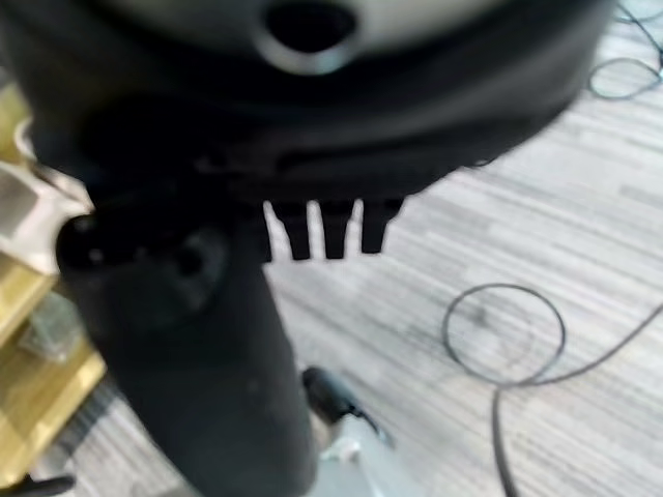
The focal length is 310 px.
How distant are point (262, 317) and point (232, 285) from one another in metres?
0.014

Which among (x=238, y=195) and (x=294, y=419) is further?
(x=294, y=419)

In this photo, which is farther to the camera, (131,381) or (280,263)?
(280,263)

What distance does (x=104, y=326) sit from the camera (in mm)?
60

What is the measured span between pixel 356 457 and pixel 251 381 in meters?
0.232

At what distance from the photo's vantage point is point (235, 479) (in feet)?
0.299

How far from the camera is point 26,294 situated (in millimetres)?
349

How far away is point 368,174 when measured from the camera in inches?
2.41

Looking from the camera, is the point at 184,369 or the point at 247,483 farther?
the point at 247,483

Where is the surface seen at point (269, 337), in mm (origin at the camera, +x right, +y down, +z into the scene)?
(-15, 20, 81)

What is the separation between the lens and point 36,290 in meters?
0.352

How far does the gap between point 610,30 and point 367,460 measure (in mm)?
1020

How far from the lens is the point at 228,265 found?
0.067m

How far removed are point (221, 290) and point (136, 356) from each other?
0.070 feet

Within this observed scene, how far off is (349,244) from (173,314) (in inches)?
22.79

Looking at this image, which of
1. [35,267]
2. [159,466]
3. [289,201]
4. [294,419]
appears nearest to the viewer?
[289,201]

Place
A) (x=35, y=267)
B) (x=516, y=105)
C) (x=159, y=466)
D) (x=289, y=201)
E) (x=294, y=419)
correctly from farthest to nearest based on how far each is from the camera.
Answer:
1. (x=159, y=466)
2. (x=35, y=267)
3. (x=294, y=419)
4. (x=289, y=201)
5. (x=516, y=105)

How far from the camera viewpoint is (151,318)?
60mm

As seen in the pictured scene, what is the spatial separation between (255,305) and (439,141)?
0.053 metres

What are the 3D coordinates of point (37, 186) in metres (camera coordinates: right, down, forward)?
(-0.338, -0.085, 0.357)

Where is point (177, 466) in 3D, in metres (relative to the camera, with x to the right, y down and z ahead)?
(-0.040, 0.055, 0.082)

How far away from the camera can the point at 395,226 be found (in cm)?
63.6

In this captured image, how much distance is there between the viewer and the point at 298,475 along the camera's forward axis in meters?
0.105
